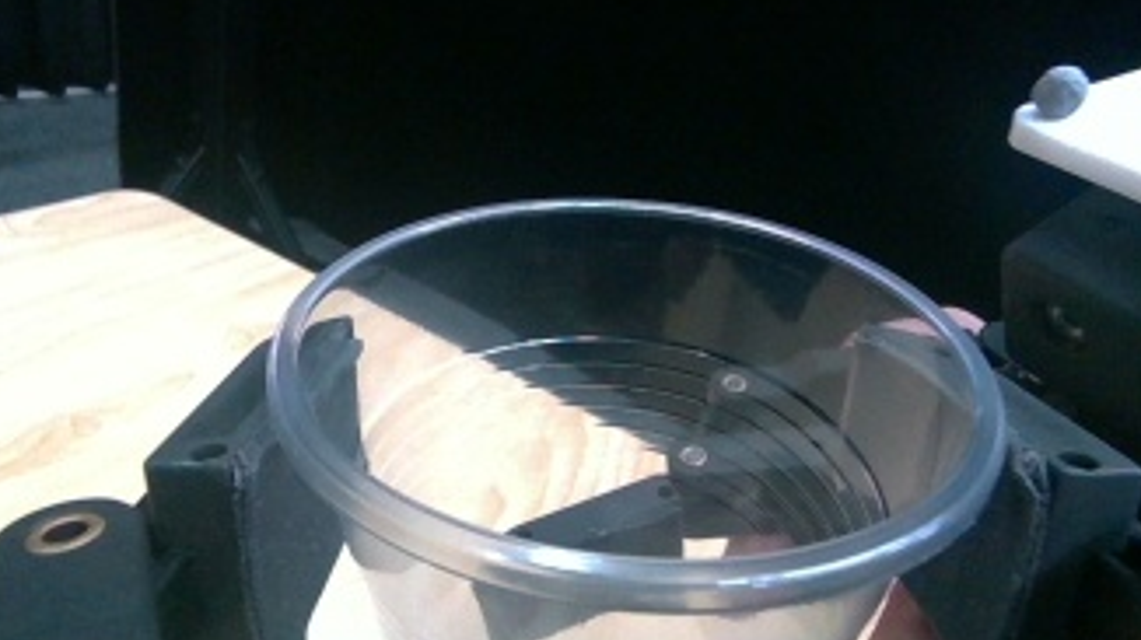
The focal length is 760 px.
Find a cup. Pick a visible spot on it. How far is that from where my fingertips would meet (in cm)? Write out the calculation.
Where the fingertips would meet: at (596, 401), depth ≈ 11.4 cm
Cup: at (670, 438), depth ≈ 14.4 cm
Ahead = object depth - fingertip depth = 14.4 - 11.4 = 3.0 cm
Right of the fingertips ≈ 1.7 cm
Down from the fingertips ≈ 0.9 cm
Total distance = √(ahead² + right² + down²) = √(3.0² + 1.7² + 0.9²) = 3.6 cm
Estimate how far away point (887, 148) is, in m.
0.867
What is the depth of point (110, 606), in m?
0.062
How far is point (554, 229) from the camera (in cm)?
12.8
